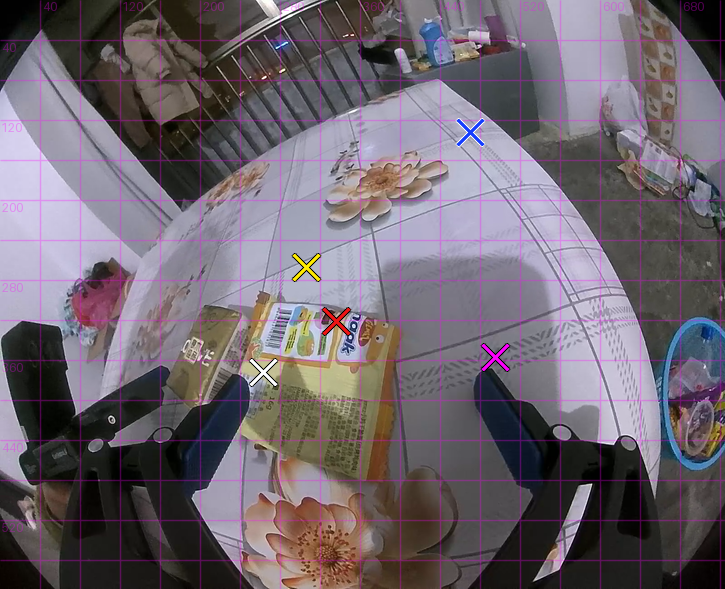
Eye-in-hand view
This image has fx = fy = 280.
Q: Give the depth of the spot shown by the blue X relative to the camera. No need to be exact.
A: 227 mm
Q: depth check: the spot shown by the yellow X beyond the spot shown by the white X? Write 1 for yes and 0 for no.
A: 1
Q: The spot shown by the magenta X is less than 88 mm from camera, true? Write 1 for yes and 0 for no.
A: 0
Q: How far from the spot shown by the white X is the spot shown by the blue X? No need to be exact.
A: 277 mm
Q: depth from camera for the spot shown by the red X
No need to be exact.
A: 146 mm
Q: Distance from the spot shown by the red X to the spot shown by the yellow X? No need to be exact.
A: 79 mm
